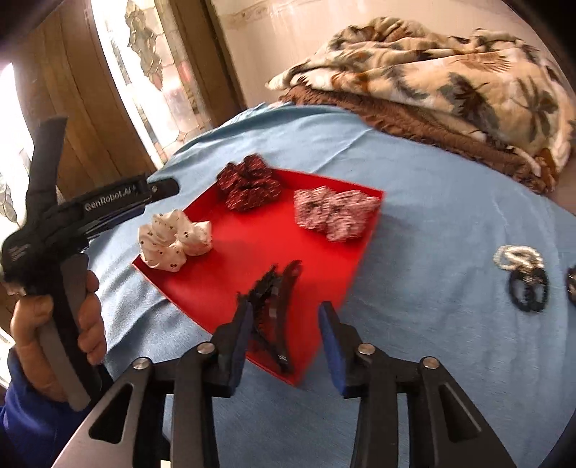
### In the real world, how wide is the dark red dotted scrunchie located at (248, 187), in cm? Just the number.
8.3

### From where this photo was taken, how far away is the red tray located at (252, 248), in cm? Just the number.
25.8

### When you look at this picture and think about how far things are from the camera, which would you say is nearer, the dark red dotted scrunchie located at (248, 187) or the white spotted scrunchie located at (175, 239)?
white spotted scrunchie

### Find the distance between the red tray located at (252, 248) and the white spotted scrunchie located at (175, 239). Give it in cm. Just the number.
9.4

